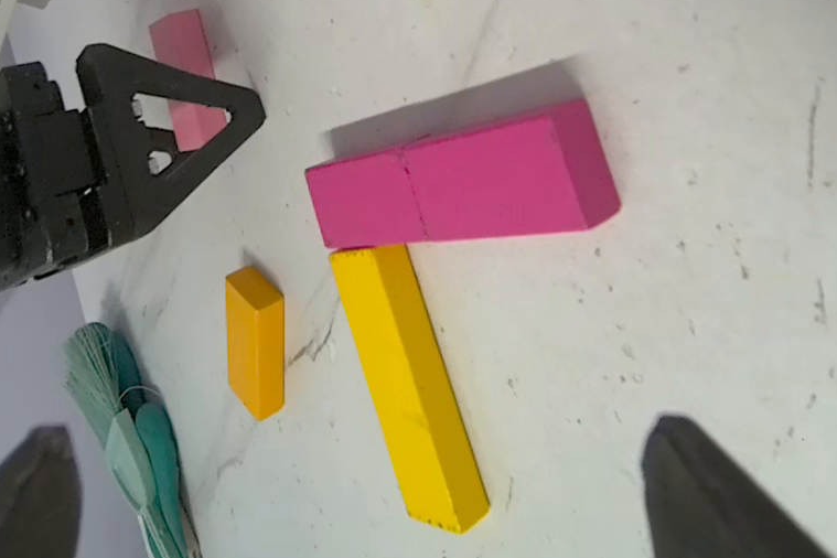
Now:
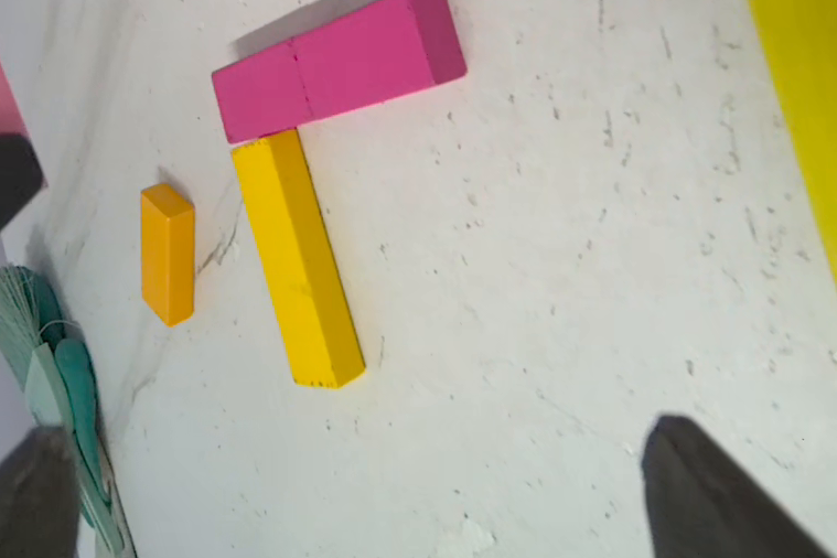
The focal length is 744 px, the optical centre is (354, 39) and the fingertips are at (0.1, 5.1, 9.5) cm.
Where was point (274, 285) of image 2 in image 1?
[381, 408]
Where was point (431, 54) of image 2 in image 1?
[582, 193]
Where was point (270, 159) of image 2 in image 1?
[375, 271]
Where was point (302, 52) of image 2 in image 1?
[414, 164]
